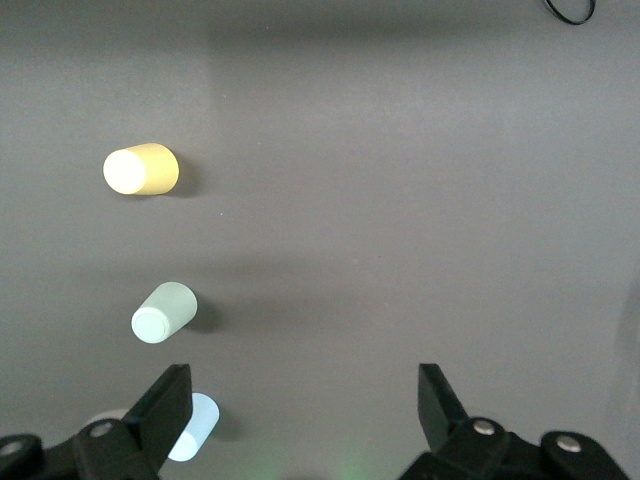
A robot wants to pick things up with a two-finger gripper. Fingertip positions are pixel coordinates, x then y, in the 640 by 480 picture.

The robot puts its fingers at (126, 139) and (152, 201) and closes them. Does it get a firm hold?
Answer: Yes

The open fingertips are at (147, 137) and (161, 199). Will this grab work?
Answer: No

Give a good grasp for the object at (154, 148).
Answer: [[133, 139], [146, 201]]

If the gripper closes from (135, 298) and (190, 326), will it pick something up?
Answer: Yes

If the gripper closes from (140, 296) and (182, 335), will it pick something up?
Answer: Yes

